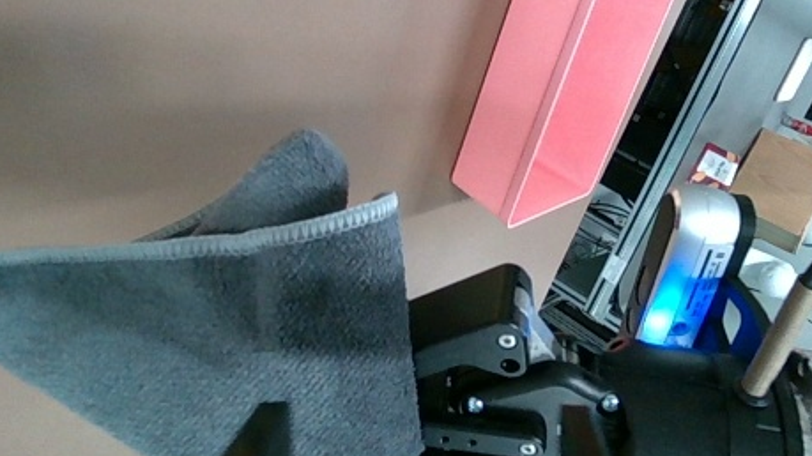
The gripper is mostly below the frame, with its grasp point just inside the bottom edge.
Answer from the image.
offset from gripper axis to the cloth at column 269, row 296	left 4.4 cm / up 2.7 cm
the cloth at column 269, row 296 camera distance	18.7 cm
